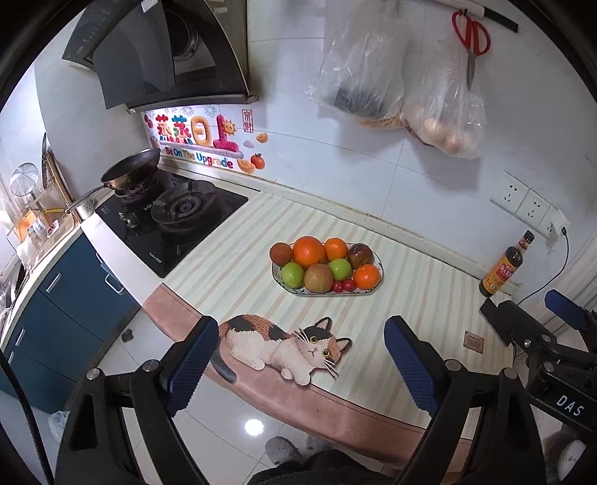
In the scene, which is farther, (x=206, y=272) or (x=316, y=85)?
(x=206, y=272)

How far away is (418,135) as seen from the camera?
0.377 metres

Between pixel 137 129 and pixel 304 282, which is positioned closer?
pixel 304 282

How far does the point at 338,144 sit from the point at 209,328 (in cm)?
58.2

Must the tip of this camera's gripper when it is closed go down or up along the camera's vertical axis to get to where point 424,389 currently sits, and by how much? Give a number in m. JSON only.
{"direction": "down", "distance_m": 0.018}

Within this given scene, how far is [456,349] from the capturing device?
43.3 cm

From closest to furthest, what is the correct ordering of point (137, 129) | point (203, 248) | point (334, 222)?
point (203, 248)
point (334, 222)
point (137, 129)

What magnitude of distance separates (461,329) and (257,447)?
3.486ft

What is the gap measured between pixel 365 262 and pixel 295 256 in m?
0.171

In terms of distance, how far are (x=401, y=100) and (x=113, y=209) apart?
111.9 cm

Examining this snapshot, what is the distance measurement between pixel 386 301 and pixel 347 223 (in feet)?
0.930

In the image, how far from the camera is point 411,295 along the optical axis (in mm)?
538

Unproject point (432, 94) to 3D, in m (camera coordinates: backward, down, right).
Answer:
(-0.283, -0.283, 0.235)

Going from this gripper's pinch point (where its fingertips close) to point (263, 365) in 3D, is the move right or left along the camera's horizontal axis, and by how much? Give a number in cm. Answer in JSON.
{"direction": "left", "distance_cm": 7.5}

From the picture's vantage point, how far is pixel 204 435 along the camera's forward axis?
835 mm

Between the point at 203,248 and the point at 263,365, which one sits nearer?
the point at 263,365

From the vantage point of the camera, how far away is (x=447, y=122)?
299mm

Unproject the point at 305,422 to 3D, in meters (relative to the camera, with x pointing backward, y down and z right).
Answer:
(-0.350, 0.321, 0.009)

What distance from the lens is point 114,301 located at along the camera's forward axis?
1.038 metres

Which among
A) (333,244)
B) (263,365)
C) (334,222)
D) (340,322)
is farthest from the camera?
(334,222)

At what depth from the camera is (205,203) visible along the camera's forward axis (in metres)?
0.709

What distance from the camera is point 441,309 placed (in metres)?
0.509

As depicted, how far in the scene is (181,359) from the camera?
0.249 ft

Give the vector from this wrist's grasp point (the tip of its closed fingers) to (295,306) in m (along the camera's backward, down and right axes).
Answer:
(-0.388, 0.086, -0.011)

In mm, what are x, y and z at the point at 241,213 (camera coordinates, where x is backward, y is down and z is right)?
(-726, -131, -191)

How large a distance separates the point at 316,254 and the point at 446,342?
0.396 meters

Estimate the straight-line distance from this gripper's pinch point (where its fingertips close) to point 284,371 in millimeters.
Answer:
352
